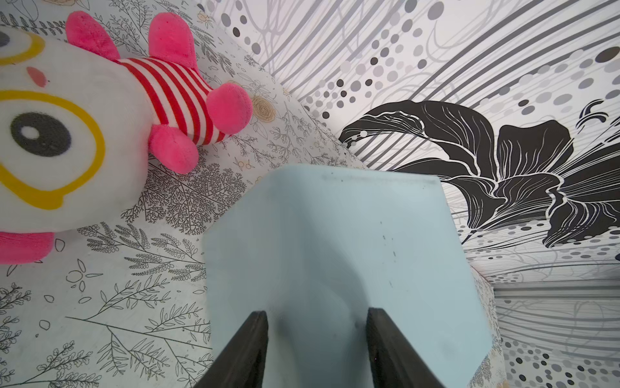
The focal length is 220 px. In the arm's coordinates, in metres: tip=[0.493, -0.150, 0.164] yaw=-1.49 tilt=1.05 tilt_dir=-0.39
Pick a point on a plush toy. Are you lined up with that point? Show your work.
Plush toy: at (93, 109)
Spot straight below the gripper: (314, 318)
Offset right in the picture ~ -0.109 m
Offset up in the picture ~ 0.106 m
Picture right, in the arm's axes = (cos(yaw), sin(yaw)) = (cos(-1.49), sin(-1.49)) = (0.081, -0.997)
Picture up, in the arm's axes = (-sin(yaw), cos(yaw)) = (0.997, 0.081)
Move = offset right * picture right + offset up * picture up = -0.109 * (0.081, -0.997) + 0.106 * (0.997, 0.081) = (0.097, 0.117) m
Target = tip + move = (0.493, -0.150) + (0.097, 0.117) = (0.590, -0.033) m
Length of the move = sqrt(0.097**2 + 0.117**2) = 0.152 m
Lined up (within 0.02 m)? 0.152 >= 0.02, so no
